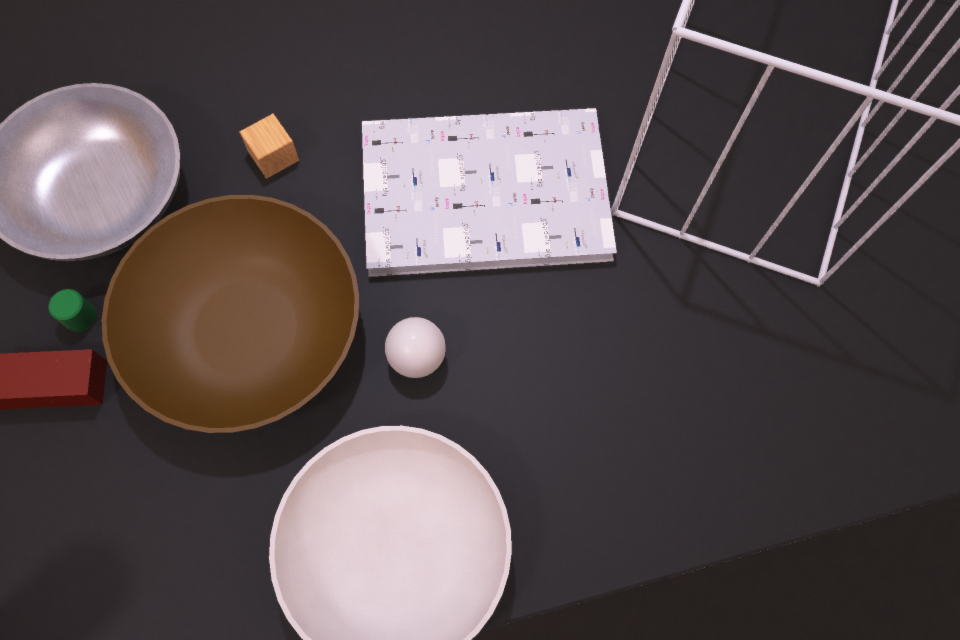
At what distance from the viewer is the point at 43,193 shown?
2.023 ft

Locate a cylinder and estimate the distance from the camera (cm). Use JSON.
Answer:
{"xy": [72, 310], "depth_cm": 56.4}

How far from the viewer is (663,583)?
1.203 meters

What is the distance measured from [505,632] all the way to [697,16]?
843mm

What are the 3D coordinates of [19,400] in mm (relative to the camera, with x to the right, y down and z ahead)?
(-294, 51, 550)

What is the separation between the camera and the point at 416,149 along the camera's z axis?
24.53 inches

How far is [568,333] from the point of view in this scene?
1.939 feet

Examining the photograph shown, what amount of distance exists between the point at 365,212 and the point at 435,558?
24.1 cm

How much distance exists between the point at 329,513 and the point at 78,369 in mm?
187

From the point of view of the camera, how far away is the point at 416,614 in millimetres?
521

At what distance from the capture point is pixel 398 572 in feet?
1.741

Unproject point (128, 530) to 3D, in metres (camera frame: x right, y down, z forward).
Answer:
(-0.221, 0.132, 0.541)

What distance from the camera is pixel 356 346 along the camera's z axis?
585 mm

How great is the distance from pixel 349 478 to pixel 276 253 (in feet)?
0.545

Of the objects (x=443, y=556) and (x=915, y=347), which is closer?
(x=443, y=556)

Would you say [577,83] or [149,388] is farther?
[577,83]

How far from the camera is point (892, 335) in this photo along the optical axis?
594 millimetres

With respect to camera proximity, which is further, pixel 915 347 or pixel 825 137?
pixel 825 137
